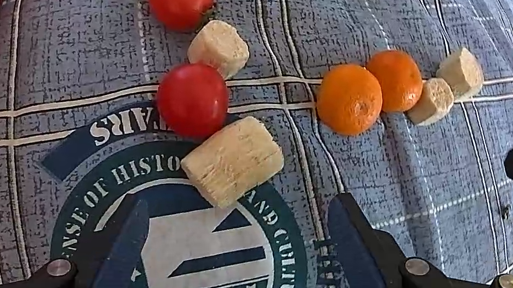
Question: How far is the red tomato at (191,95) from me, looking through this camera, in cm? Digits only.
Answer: 14.1

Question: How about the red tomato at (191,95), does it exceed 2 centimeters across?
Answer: yes

